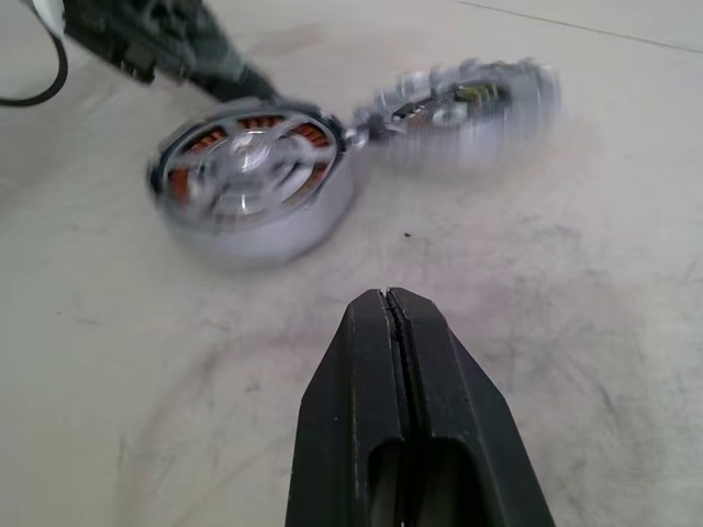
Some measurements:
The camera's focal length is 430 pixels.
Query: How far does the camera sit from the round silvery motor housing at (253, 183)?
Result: Approx. 7.0 inches.
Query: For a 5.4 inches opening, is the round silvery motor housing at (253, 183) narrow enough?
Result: Yes.
